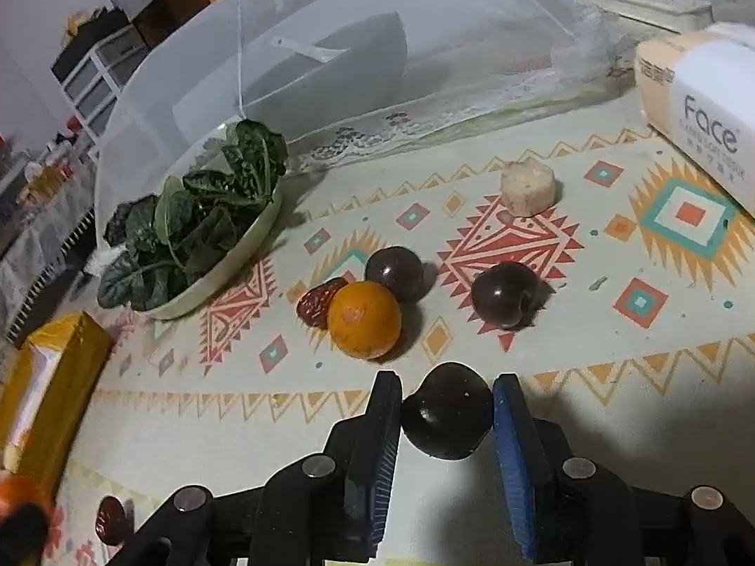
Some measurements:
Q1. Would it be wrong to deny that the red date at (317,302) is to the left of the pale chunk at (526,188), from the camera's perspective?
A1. Yes.

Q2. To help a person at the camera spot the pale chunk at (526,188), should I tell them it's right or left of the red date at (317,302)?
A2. Right.

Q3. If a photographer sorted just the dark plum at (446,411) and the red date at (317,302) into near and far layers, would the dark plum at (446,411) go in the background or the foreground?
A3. The foreground.

